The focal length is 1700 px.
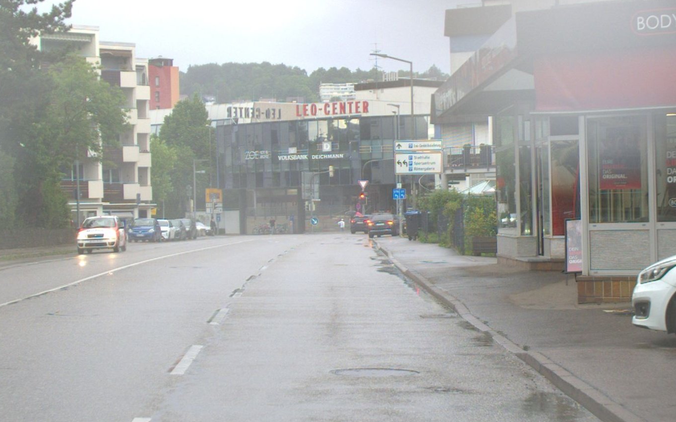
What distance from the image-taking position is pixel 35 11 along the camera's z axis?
68.9 m

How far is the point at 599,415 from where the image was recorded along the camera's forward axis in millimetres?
11958

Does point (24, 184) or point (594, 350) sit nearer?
point (594, 350)

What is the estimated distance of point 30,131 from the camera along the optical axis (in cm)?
7251

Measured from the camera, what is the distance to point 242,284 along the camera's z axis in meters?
31.4

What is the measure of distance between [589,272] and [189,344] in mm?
9839

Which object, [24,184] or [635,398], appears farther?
[24,184]

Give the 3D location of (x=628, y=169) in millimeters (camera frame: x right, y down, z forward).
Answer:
(3859, -545, 22574)

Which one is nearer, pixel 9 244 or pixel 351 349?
pixel 351 349

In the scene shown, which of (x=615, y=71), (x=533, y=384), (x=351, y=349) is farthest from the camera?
(x=615, y=71)

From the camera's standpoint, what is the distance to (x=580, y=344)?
57.5 ft

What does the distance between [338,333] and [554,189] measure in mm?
13615

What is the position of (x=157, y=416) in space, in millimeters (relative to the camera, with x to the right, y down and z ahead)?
(-1296, 1467, 12182)

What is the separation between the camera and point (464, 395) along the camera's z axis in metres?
13.4

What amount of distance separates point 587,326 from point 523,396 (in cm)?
648

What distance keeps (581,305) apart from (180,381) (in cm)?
964

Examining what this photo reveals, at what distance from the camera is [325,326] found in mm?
20697

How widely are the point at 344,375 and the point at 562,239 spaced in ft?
53.9

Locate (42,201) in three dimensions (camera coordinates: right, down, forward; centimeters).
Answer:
(-1347, -42, 7742)

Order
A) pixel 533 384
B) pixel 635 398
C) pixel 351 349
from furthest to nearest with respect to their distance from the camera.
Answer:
1. pixel 351 349
2. pixel 533 384
3. pixel 635 398

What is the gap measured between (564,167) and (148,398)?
18336 millimetres

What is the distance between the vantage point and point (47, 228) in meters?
75.5

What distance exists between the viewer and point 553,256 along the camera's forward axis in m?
32.6
